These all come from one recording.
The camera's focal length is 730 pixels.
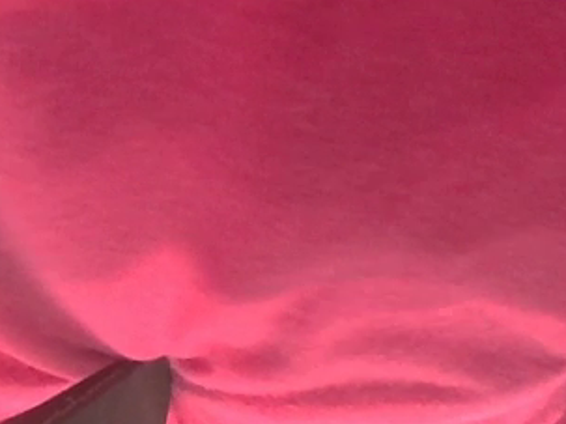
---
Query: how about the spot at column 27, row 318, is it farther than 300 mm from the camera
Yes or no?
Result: No.
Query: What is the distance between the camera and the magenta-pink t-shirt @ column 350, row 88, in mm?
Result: 100 mm.
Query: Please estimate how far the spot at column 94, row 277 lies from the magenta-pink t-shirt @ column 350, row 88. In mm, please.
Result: 55 mm.
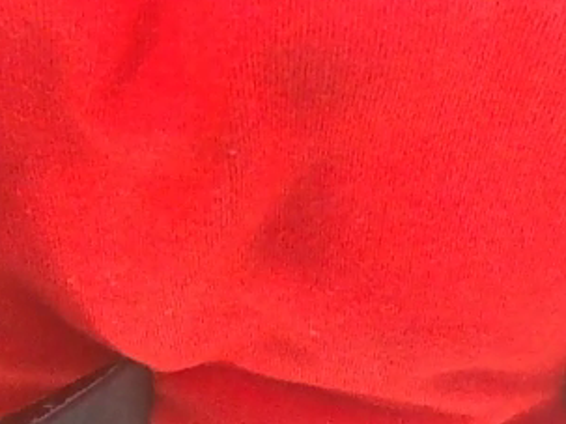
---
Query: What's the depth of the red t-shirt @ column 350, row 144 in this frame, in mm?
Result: 107 mm.
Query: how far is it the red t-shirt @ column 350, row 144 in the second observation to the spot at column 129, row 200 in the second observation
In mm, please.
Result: 35 mm.
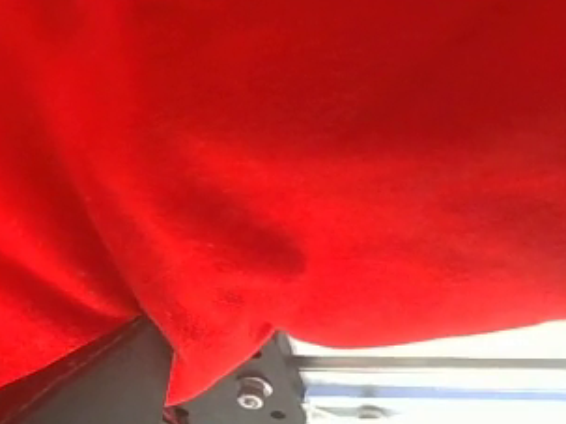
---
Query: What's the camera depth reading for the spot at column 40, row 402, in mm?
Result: 100 mm.
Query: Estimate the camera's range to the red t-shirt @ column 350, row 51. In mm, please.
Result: 111 mm.
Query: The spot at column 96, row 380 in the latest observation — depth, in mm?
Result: 116 mm.
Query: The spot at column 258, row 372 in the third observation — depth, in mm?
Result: 267 mm.
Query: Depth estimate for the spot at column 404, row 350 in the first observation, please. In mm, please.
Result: 124 mm.
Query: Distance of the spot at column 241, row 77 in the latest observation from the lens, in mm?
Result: 118 mm.
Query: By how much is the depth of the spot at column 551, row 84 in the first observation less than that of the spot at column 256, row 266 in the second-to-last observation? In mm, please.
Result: 23 mm.
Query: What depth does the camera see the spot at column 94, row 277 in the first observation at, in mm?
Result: 124 mm.
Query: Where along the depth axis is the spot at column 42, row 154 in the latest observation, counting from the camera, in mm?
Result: 135 mm.
